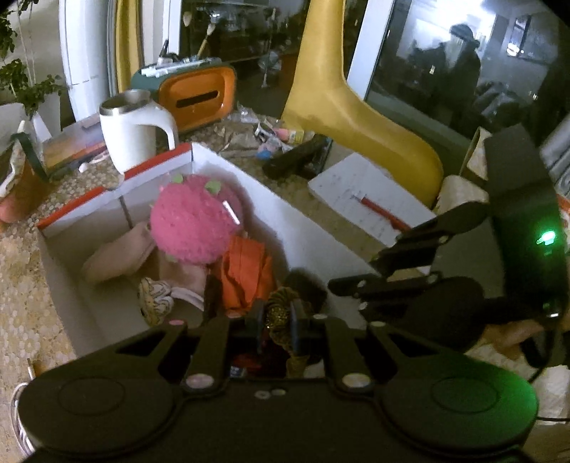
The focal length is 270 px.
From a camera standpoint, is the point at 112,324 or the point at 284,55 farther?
the point at 284,55

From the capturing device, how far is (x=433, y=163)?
803mm

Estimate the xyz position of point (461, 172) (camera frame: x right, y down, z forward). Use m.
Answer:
(0.660, -0.252, 0.780)

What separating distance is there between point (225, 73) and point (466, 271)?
0.54 meters

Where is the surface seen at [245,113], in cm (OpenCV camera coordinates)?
(-7.5, -28.1, 52.7)

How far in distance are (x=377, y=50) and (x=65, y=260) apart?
1157 millimetres

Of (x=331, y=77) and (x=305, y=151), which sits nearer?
(x=305, y=151)

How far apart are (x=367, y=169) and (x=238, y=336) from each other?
1.598 ft

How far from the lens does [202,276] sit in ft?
0.80

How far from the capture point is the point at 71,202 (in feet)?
0.69

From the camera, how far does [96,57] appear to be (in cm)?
97.4

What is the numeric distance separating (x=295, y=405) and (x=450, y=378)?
42 millimetres

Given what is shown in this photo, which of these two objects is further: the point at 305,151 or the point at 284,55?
the point at 284,55

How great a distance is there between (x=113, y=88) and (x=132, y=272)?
5.270 ft

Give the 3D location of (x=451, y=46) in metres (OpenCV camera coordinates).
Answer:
(1.459, -1.672, 1.433)

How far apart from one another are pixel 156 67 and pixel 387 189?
51.4cm

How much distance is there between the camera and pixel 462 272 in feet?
0.42

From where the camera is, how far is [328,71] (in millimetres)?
765

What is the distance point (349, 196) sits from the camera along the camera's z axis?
1.450 feet

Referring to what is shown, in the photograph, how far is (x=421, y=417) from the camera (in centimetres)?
4.2

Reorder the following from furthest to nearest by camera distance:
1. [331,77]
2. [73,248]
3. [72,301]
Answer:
[331,77], [73,248], [72,301]

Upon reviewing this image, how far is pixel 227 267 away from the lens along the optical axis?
234mm

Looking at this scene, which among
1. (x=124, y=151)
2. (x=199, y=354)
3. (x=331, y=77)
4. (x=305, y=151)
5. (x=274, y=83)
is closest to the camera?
(x=199, y=354)
